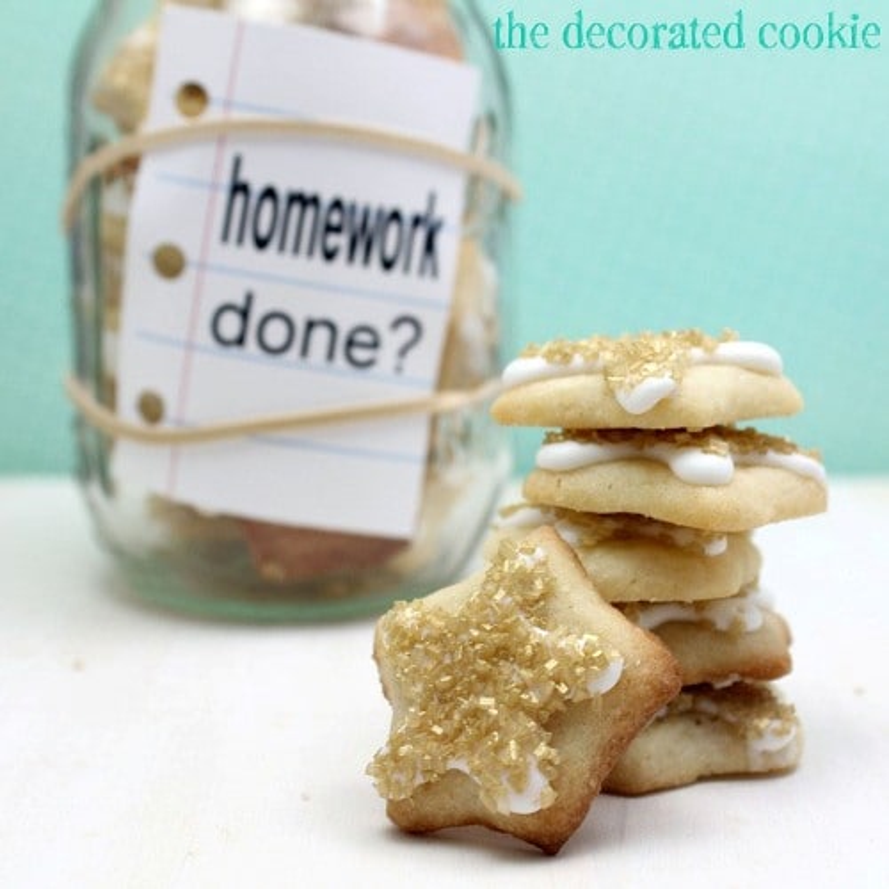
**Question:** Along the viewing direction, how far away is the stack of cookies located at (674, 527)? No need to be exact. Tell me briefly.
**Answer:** 18 inches from the camera.

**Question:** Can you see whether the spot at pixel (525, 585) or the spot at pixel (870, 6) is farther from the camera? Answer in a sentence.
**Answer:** The spot at pixel (870, 6) is the more distant one.

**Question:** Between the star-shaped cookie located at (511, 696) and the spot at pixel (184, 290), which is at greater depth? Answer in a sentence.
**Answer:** I'd go with the spot at pixel (184, 290).

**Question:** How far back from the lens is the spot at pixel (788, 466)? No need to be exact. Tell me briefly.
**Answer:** Approximately 18 inches.

